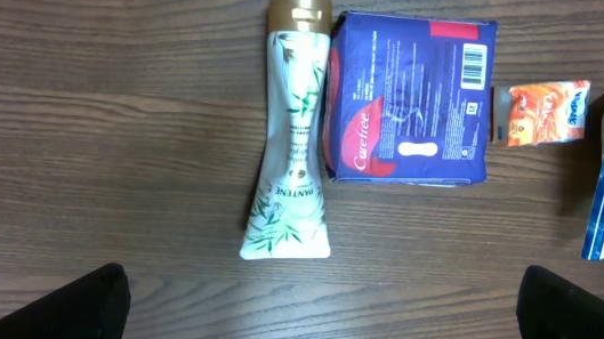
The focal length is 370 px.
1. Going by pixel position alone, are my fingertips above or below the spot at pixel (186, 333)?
above
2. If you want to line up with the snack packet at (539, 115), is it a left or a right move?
right
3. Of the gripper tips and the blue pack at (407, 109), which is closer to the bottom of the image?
the gripper tips
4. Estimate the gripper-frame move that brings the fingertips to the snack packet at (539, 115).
right 184 millimetres; down 33 millimetres; forward 219 millimetres
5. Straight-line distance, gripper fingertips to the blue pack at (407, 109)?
197 millimetres
